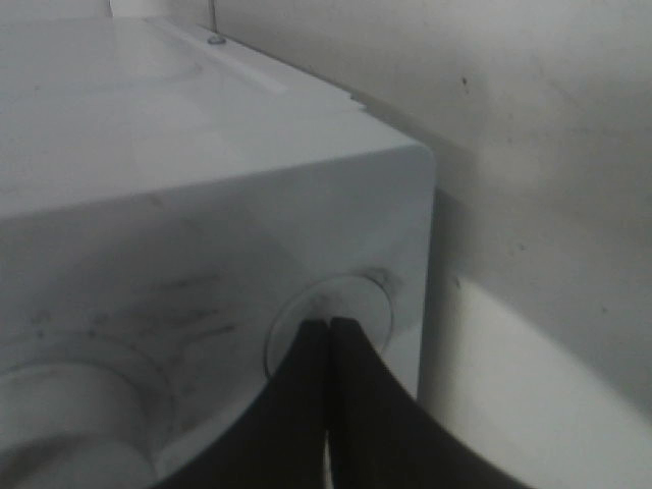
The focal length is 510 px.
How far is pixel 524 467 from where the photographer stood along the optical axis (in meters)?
0.14

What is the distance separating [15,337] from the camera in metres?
0.09

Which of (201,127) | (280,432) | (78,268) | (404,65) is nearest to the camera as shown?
(280,432)

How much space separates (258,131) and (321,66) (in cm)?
9.0

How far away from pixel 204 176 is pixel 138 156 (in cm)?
1.8

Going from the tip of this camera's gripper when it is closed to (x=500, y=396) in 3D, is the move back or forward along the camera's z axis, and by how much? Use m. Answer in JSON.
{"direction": "forward", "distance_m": 0.023}

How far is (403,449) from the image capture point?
6.8 centimetres

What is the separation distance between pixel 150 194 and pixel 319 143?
41mm

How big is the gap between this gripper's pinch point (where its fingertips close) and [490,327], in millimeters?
50

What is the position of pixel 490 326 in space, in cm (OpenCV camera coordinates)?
(4.6, 2.8, 14.2)

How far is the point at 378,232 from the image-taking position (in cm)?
12.2

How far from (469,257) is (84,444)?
10.3 cm

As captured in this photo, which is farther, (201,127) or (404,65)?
(404,65)

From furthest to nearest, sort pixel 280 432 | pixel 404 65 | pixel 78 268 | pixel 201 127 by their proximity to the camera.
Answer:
pixel 404 65
pixel 201 127
pixel 78 268
pixel 280 432

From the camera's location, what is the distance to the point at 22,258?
0.289ft

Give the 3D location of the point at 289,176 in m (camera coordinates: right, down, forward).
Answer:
(-0.008, -0.010, 0.106)

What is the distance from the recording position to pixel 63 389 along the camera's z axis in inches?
3.53

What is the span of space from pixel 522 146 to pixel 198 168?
74mm

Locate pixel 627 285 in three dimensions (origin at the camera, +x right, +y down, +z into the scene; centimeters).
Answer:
(6.0, 1.2, 10.2)

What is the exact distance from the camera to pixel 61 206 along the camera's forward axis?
0.09 meters

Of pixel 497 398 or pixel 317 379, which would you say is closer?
pixel 317 379

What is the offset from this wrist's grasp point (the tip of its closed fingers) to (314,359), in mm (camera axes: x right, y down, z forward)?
(-2, -6, -24)

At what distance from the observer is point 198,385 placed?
11.3 cm

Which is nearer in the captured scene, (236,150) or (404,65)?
(236,150)

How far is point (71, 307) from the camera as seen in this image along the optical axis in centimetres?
9.5

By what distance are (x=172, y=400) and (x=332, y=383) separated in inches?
1.45

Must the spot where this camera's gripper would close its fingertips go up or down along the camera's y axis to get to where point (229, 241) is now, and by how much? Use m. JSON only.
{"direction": "up", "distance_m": 0.028}
